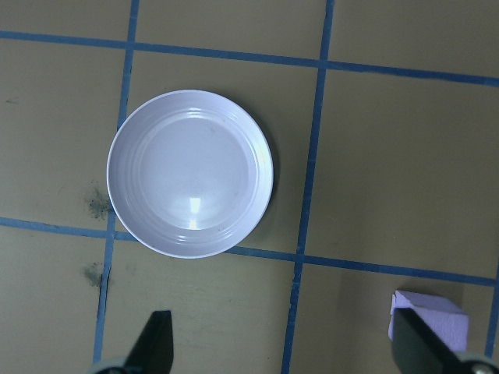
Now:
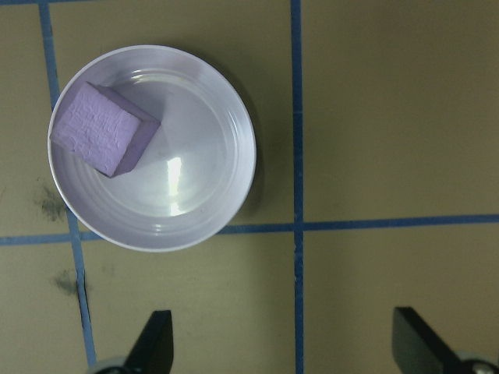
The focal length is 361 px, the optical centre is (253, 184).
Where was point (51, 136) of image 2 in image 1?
[112, 149]
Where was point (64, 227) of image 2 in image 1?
[103, 225]
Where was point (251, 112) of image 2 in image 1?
[274, 155]
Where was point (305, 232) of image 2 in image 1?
[304, 264]
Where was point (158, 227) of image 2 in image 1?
[180, 238]
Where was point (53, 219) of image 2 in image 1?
[96, 216]
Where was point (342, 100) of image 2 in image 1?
[350, 156]
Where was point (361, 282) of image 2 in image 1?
[349, 320]
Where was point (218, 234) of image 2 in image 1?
[229, 253]
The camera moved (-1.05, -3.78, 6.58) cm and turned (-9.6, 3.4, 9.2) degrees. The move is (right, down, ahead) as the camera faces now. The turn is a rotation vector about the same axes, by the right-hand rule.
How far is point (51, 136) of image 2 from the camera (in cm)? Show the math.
Match in image 1: (112, 149)
Lens distortion: small
Without the rotation = (112, 149) rotated by (9.6, -3.4, -9.2) degrees = (74, 111)
Disparity in y = 111 - 136 = -25 px
Pixels from centre = 111 - 184 = -73 px
Depth = (focal length · move down - pixels from centre · move ahead) / disparity = (361 · (-3.78) - (-73) · 6.58) / (-25) = (-1364.58 - (-480.34)) / (-25) = -884.24 / (-25) = 35.4 cm
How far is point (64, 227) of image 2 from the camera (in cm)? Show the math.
Match in image 1: (103, 225)
Lens distortion: small
Without the rotation = (103, 225) rotated by (9.6, -3.4, -9.2) degrees = (83, 190)
Disparity in y = 190 - 227 = -37 px
Pixels from centre = 190 - 184 = 6 px
Depth = (focal length · move down - pixels from centre · move ahead) / disparity = (361 · (-3.78) - 6 · 6.58) / (-37) = (-1364.58 - 39.48) / (-37) = -1404.06 / (-37) = 37.9 cm
